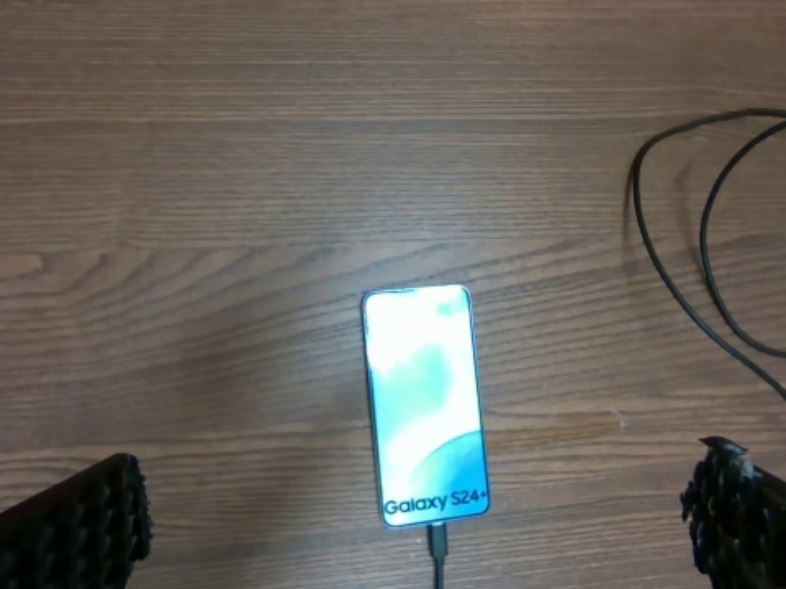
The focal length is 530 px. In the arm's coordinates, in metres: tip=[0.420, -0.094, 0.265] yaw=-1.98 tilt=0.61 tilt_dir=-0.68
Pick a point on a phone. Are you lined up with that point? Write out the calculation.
Phone: pixel (421, 357)
Going straight down, the gripper lands at: (326, 394)
Gap right in the picture ≈ 0.063 m
Gap up in the picture ≈ 0.025 m
Picture right, in the arm's axes = (cos(yaw), sin(yaw)) = (cos(-1.98), sin(-1.98)) = (-0.398, -0.917)
Picture up, in the arm's axes = (-sin(yaw), cos(yaw)) = (0.917, -0.398)
Move = gap right · picture right + gap up · picture up = 0.063 · (-0.398, -0.917) + 0.025 · (0.917, -0.398) = (-0.002, -0.068) m
Goal = tip + move = (0.420, -0.094) + (-0.002, -0.068) = (0.418, -0.162) m
Distance to move = √((-0.002)² + (-0.068)²) = 0.068 m
Lined up (within 0.02 m)? 0.068 ≥ 0.02, so no
